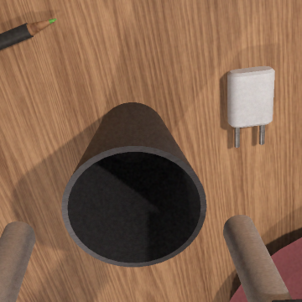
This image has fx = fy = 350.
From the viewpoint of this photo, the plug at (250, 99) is 0.25 m away.
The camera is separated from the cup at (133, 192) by 0.25 m.
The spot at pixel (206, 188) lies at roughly 0.30 m from the camera.
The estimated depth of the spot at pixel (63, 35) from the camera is 0.24 m.
